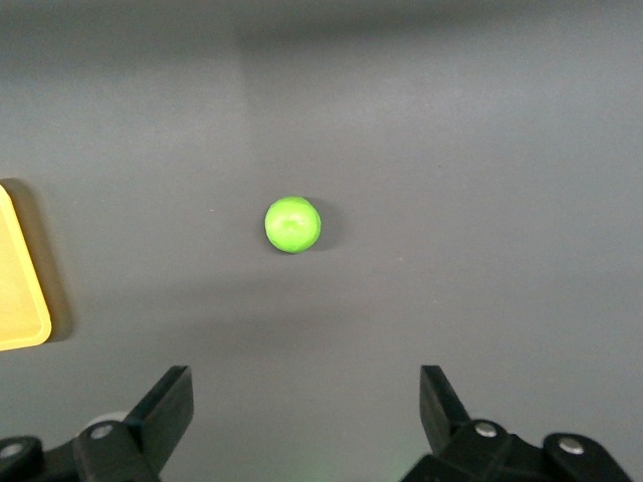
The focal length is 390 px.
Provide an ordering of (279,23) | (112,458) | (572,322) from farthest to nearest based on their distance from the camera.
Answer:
(572,322) > (279,23) > (112,458)

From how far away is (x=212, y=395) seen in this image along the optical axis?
644 mm

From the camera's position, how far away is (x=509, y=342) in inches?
24.06

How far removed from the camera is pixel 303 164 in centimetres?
56.0

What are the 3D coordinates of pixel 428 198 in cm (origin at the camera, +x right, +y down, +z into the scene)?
(15.2, -6.4, 56.6)

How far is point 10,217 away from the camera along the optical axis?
56.8 cm

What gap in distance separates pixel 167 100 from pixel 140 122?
50 mm

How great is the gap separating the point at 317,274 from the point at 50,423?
53.5 cm

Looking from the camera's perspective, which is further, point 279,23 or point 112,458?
point 279,23

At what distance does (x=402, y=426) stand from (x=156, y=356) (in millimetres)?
423

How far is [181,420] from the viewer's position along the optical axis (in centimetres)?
14.1

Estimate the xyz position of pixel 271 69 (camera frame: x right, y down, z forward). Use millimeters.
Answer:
(-72, -239, 534)

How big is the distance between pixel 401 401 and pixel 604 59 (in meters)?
0.579

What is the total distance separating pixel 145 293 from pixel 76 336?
14.3 cm

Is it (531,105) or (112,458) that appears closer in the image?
(112,458)

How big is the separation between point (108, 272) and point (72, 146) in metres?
0.194

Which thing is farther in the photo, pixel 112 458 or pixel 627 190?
pixel 627 190

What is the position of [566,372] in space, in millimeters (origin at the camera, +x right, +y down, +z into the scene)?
(389, 208, 619)

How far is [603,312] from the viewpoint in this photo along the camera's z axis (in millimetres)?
597

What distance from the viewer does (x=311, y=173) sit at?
0.563 metres

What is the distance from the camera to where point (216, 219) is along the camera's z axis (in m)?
0.581

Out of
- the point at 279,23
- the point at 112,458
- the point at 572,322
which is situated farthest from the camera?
the point at 572,322

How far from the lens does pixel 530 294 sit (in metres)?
0.594
